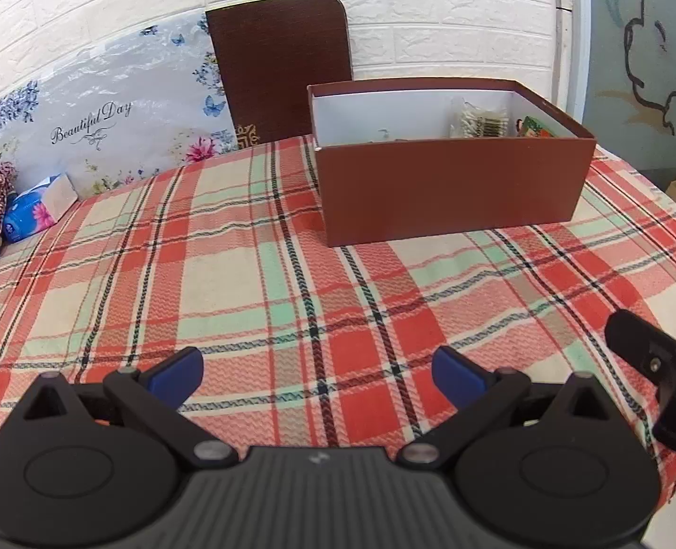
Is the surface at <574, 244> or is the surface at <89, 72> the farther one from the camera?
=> the surface at <89, 72>
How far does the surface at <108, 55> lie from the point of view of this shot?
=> about 37.9cm
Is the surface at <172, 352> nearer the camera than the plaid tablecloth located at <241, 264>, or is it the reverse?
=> the surface at <172, 352>
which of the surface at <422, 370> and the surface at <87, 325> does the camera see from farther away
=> the surface at <87, 325>
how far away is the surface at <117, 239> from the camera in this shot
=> about 37.7cm
